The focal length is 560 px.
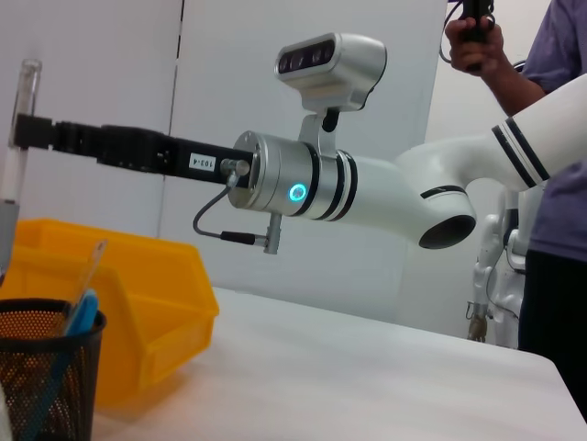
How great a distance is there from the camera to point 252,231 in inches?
35.06

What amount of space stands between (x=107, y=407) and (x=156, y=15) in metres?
0.569

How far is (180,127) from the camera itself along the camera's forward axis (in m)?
0.897

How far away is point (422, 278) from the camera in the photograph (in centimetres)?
237.7

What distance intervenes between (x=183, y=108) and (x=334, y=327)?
418 millimetres

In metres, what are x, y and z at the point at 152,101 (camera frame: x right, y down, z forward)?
(-0.200, -0.181, 0.836)

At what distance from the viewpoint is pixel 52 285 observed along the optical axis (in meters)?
0.455

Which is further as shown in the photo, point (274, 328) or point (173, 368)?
point (274, 328)

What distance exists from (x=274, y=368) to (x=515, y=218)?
5.236 ft

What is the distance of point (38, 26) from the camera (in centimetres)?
58.3

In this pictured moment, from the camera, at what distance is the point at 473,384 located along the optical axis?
2.057 ft

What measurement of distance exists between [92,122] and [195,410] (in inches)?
15.62

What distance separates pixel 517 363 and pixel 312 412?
353 millimetres

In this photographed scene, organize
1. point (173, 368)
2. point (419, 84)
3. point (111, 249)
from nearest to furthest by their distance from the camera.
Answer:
point (173, 368) < point (111, 249) < point (419, 84)

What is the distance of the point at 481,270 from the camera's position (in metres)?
2.241

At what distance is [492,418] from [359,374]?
13.7cm

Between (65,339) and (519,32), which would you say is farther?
(519,32)

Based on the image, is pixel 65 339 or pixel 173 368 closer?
pixel 65 339

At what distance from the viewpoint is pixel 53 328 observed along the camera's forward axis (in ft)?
1.268

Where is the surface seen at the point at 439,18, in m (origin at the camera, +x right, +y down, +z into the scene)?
(0.221, -0.296, 0.816)

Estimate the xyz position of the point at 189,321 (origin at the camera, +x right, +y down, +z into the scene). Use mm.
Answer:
(-97, 97, 553)

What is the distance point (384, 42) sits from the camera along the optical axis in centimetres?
83.2

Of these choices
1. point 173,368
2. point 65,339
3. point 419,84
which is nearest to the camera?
point 65,339
